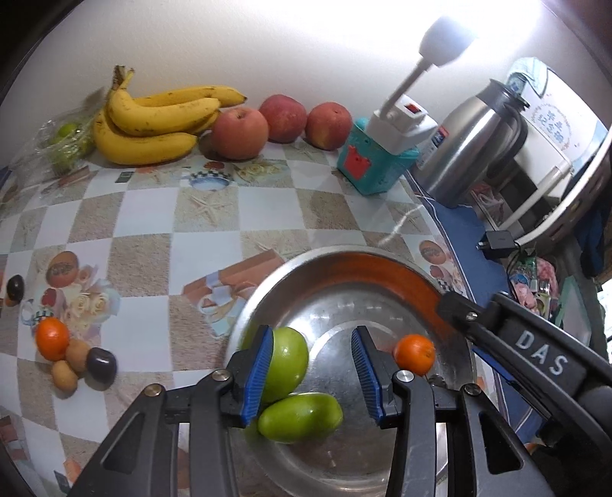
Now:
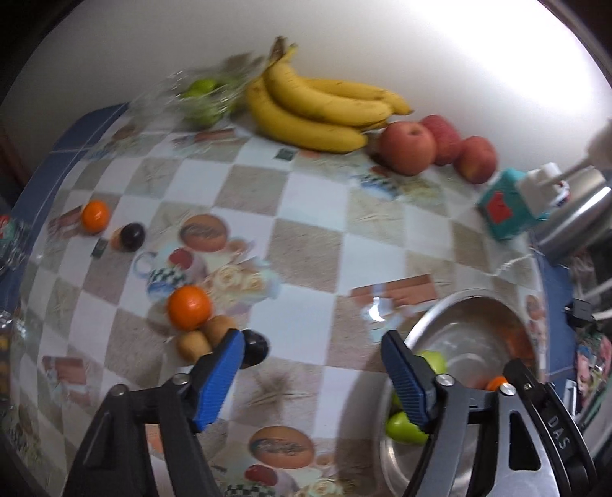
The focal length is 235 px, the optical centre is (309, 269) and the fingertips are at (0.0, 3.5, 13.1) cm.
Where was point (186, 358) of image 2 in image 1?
[61, 389]
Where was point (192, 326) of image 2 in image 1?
[56, 356]
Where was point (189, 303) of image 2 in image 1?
[48, 333]
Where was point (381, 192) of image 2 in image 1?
[213, 184]
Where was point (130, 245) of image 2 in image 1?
[15, 297]
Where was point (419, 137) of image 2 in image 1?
[246, 118]
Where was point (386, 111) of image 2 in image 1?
[212, 105]
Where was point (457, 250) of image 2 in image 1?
[309, 217]
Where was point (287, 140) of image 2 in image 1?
[128, 162]
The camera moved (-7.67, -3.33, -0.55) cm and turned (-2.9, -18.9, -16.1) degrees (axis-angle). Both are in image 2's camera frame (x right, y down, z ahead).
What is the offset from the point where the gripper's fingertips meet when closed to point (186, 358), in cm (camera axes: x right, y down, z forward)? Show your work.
In image 1: (61, 389)
Lens distortion: too large to triangulate
Depth ≈ 14.6 cm
Right of the camera ≈ -9.0 cm
Down from the camera ≈ 6.5 cm
Offset = (right, down, depth) - fingertips = (-9.0, 6.5, 14.6) - (0.0, 3.5, 13.1) = (-9.0, 3.0, 1.5) cm
Would the fingertips close on that exact spot? no
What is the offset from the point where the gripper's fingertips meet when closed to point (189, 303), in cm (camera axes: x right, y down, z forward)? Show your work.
In image 1: (48, 333)
Lens distortion: too large to triangulate
Depth ≈ 14.7 cm
Right of the camera ≈ -8.4 cm
Down from the camera ≈ 2.4 cm
Offset = (right, down, depth) - fingertips = (-8.4, 2.4, 14.7) - (0.0, 3.5, 13.1) = (-8.4, -1.1, 1.6) cm
Would the fingertips close on that exact spot? no
